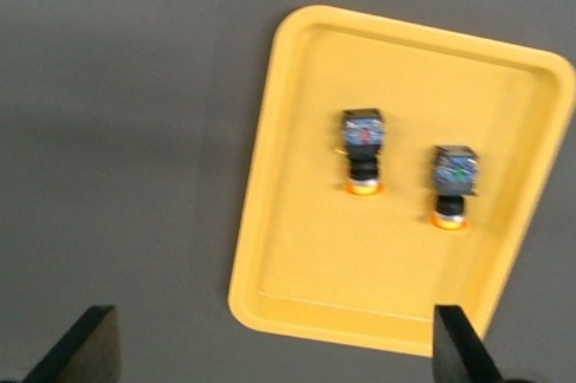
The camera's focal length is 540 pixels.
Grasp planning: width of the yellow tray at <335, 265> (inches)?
10.5 in

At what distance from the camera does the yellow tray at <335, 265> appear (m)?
0.555 m

